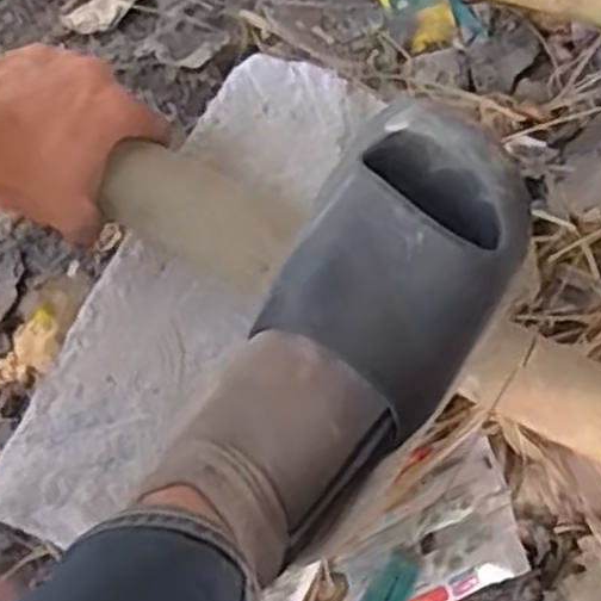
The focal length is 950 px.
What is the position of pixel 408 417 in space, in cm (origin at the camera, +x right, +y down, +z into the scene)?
(5.8, 6.2, 50.5)

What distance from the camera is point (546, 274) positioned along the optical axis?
26.52 inches

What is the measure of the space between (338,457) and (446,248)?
12.3 cm

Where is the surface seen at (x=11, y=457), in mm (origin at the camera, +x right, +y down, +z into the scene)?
(-169, 92, 596)

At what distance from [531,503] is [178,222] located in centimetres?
29.6

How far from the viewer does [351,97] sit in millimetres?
644

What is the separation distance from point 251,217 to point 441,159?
0.152 metres

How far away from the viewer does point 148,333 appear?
60.9 centimetres

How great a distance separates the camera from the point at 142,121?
57.4cm

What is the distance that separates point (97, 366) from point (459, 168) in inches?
10.22

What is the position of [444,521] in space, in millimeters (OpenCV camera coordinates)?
(94, 142, 612)

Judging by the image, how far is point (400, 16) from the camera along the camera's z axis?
2.595ft

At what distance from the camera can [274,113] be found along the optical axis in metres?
0.644

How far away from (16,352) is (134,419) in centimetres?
15.0

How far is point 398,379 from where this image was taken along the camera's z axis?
49.5cm

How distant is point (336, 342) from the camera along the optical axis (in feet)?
1.592

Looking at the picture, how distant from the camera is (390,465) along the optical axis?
1.748 ft

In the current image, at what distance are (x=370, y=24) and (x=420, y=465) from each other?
1.239ft
